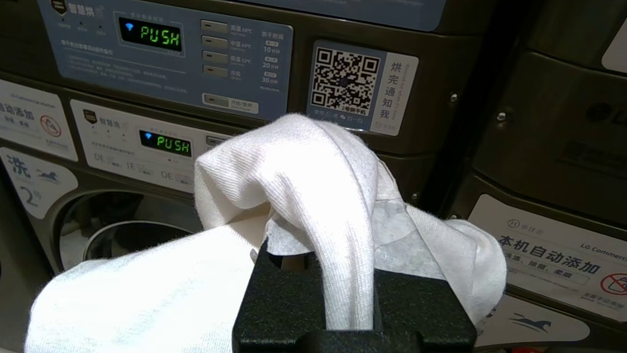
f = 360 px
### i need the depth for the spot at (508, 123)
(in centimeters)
It's about 35.0 cm away.

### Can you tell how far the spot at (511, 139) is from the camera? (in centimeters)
I'd say 35.3 cm.

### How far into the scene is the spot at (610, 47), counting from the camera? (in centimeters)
Depth: 27.6 cm.

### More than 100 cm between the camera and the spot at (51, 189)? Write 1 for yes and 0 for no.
0

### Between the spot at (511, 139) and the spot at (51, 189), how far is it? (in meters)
Looks like 0.646 m.

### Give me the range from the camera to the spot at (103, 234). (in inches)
The depth is 24.0 in.

